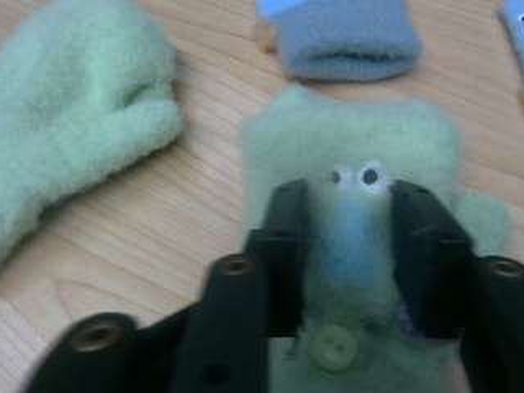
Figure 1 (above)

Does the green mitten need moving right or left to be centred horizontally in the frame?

right

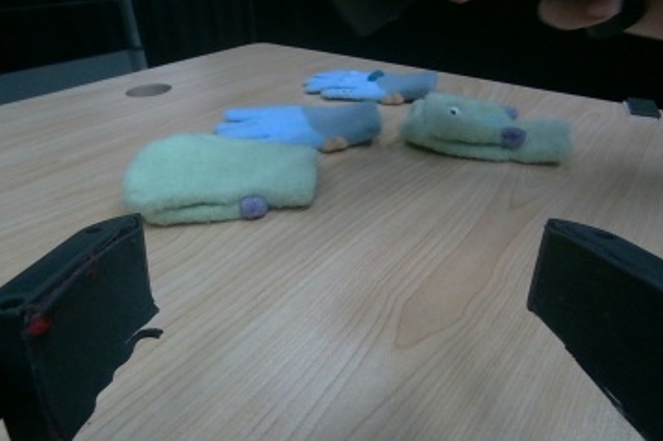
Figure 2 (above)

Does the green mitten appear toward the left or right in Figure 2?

left

